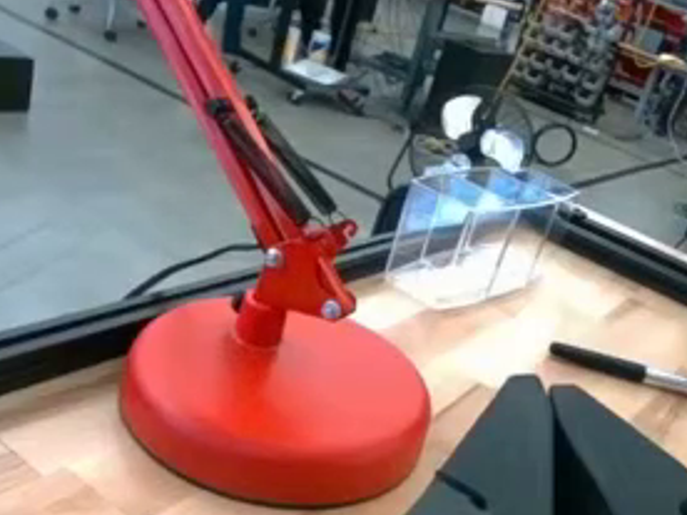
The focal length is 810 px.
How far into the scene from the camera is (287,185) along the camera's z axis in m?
0.371

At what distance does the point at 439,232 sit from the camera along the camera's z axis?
514 millimetres

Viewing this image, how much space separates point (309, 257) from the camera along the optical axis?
368 millimetres

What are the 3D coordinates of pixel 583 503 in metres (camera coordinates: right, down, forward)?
(0.024, 0.025, 0.077)

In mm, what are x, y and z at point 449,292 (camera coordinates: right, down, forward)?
(69, 22, 511)

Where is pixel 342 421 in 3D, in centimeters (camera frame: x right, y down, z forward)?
(0.1, 6.9, 34.3)

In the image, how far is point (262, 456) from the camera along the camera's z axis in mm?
322

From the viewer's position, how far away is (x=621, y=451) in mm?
79

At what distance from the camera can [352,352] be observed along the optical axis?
391 millimetres

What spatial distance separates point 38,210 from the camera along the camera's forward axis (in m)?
2.271

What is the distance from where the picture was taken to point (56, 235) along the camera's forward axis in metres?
2.173

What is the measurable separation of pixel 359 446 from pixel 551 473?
0.267 metres

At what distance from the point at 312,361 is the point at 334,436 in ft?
0.171

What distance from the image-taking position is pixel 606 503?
70 millimetres
